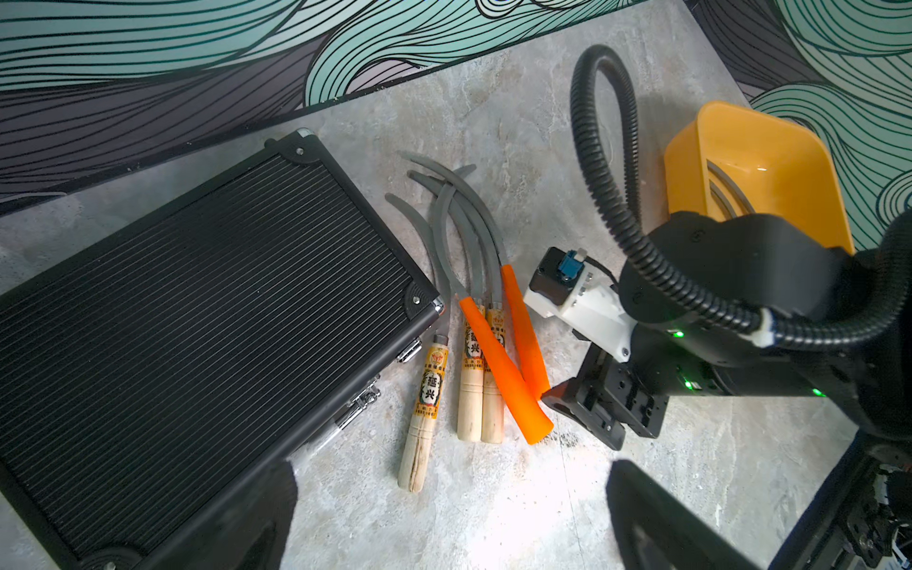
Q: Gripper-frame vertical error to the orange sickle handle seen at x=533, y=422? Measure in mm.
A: In the end effector's frame, the vertical correction needed to align with the orange sickle handle seen at x=533, y=422 is 150 mm down.
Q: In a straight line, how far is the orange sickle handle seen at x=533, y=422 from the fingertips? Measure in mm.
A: The fingertips are 227 mm from the orange sickle handle seen at x=533, y=422.
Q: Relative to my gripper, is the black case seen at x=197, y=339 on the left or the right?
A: Left.
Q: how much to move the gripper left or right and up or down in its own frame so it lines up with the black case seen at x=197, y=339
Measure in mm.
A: To center the black case seen at x=197, y=339 on the tool axis, the gripper moves 187 mm left and 49 mm down.
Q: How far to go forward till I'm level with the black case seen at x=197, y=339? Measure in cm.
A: Still 13.4 cm.
